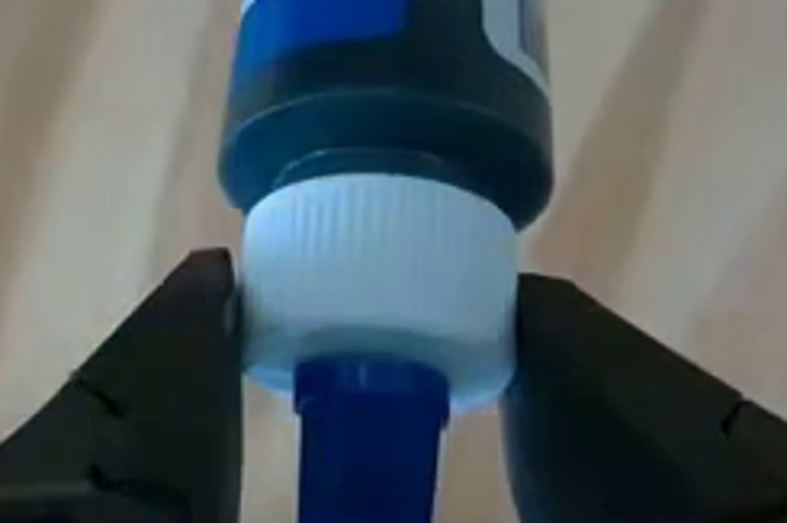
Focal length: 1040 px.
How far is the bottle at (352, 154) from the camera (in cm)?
9.6
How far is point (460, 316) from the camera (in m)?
0.09
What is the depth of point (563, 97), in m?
0.23
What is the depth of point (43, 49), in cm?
21.9
